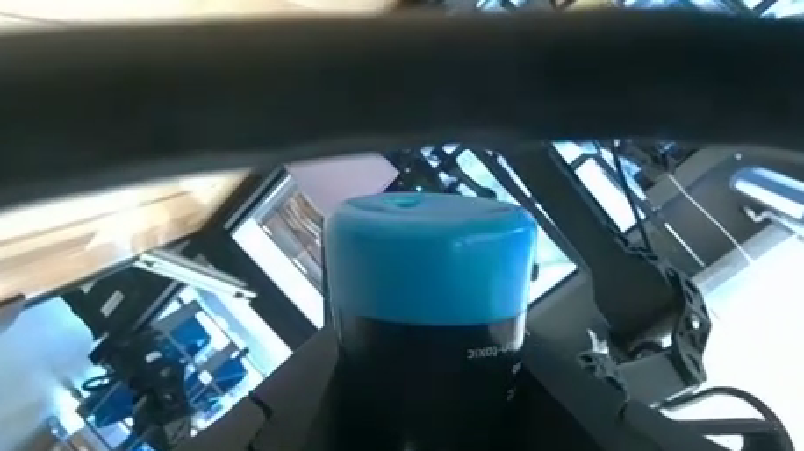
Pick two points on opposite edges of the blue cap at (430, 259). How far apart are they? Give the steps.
Real size ≈ 3.0 cm
Opposite edges: (326, 253), (533, 265)
Apparent size = √((533 - 326)² + (265 - 253)²) = 207 px
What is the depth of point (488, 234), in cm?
7.6
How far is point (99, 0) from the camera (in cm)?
25.1
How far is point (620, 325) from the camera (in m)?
0.52
